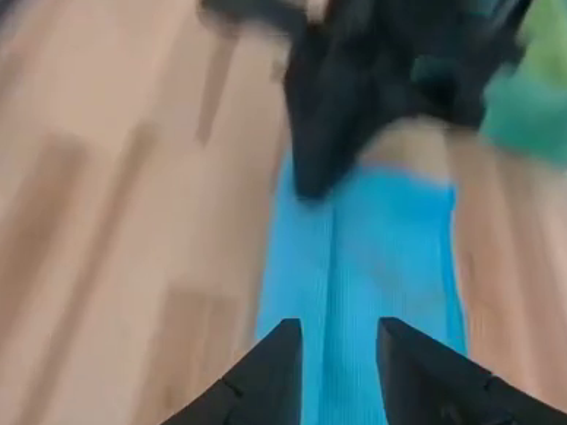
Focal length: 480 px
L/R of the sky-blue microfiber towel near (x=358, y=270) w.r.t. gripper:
Right
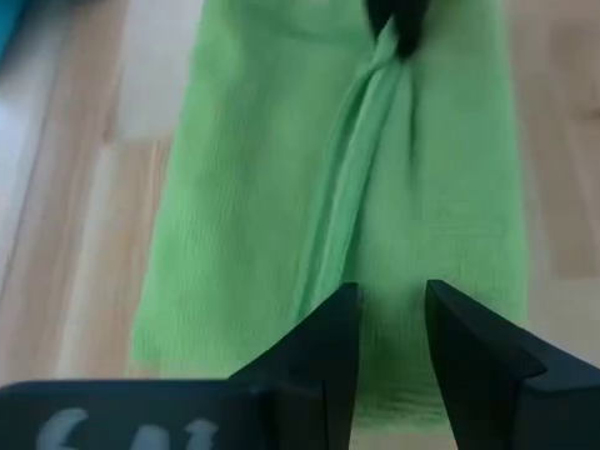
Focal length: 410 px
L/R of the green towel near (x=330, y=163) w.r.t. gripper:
Left
